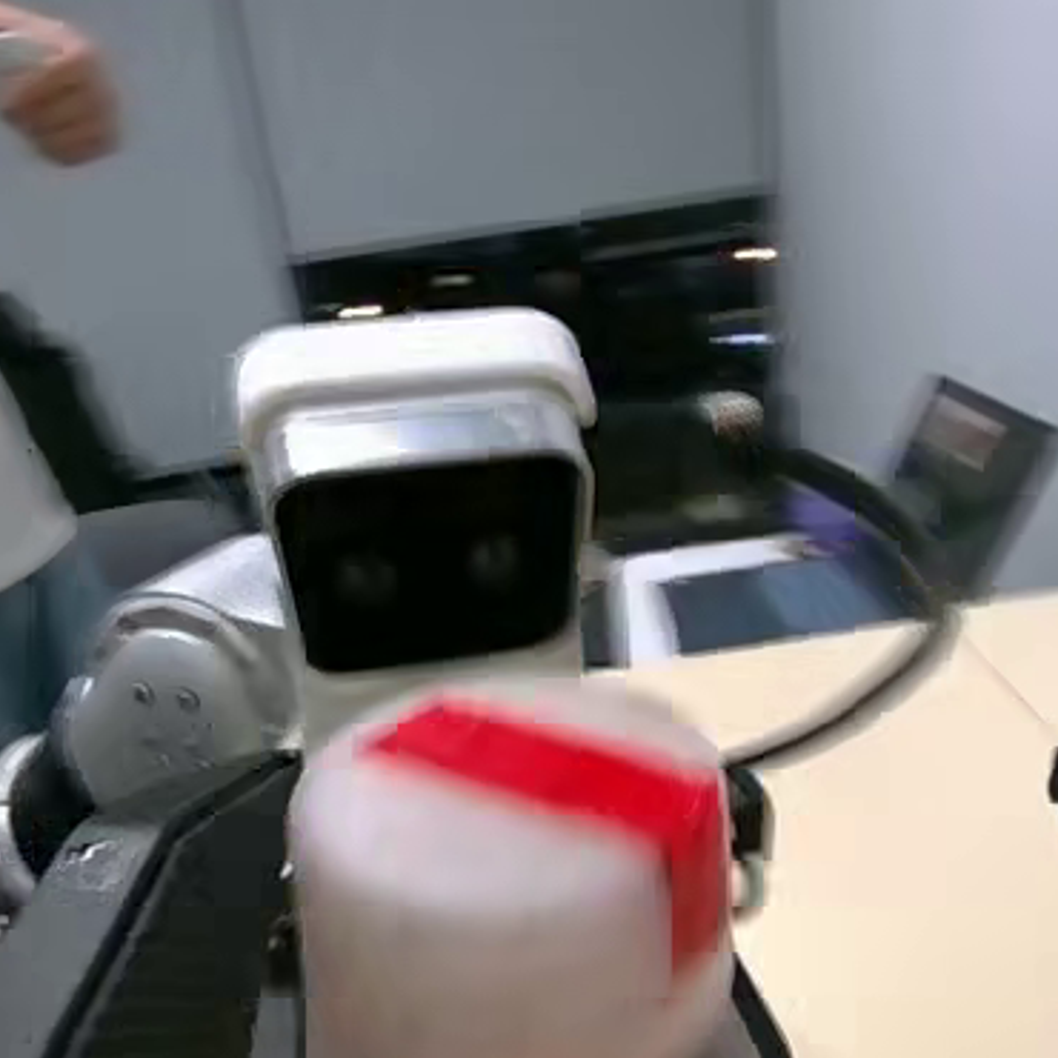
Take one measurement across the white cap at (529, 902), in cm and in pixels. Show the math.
True size ≈ 3.7 cm
Edges: (302, 929), (728, 879)
Size in the image = √((728 - 302)² + (929 - 879)²) = 429 px
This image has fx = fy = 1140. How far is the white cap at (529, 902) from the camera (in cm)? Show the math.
Distance from the camera = focal length · true size / size in the image = 1140 · 3.7 / 429 = 9.8 cm
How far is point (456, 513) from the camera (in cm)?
14.2
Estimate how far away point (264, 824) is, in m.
0.09
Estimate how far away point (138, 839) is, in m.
0.08
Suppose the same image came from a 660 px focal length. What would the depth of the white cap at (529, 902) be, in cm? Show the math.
Distance from the camera = focal length · true size / size in the image = 660 · 3.7 / 429 = 5.7 cm
